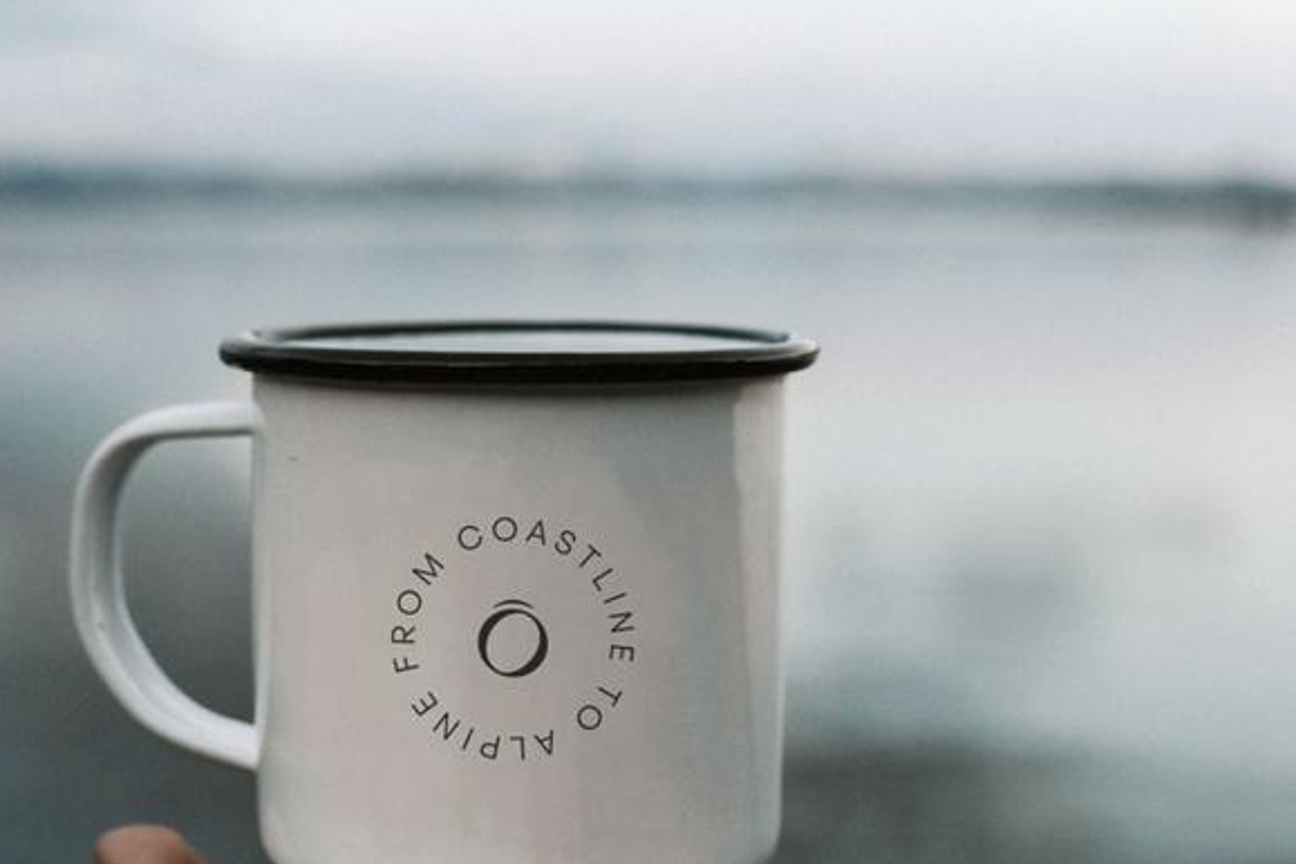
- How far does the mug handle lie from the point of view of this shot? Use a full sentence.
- The mug handle is at a depth of 49.0 cm.
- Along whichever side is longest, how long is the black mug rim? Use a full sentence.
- The physical length of the black mug rim comes to roughly 8.9 cm.
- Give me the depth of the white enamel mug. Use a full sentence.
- The white enamel mug has a depth from the camera of 42.8 cm.
